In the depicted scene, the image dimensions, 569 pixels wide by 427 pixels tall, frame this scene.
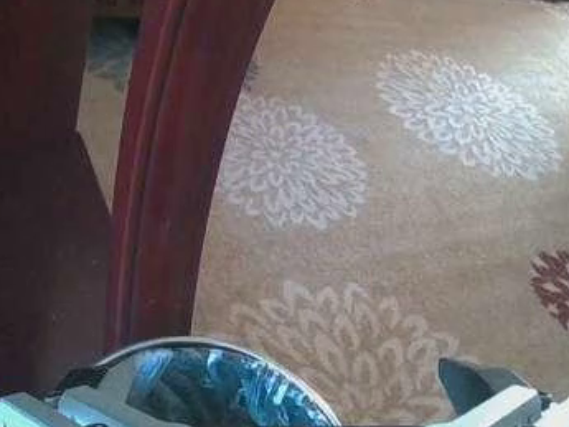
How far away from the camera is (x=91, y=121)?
39.64 inches

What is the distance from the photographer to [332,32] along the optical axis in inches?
59.08

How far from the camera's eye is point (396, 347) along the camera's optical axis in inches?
35.15

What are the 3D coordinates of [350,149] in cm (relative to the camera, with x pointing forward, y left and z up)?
(118.5, -11.9, 11.7)

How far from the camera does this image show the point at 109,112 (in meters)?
1.03

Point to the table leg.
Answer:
[198,71]

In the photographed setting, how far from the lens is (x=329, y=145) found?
117.2 cm

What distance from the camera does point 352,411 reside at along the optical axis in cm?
79.6

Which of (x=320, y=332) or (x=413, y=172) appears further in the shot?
(x=413, y=172)

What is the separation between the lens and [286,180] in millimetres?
1064

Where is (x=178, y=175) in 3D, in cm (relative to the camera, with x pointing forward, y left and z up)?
(47.0, 7.7, 2.8)

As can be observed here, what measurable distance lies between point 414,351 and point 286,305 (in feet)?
0.62

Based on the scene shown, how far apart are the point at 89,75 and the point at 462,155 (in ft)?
2.37

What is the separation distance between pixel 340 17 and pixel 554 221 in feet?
2.30

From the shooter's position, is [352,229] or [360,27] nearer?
[352,229]

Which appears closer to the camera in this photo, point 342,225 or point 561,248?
point 342,225

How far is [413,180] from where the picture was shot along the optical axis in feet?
3.87

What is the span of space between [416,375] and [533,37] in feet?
4.45

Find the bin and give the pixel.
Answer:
[215, 381]
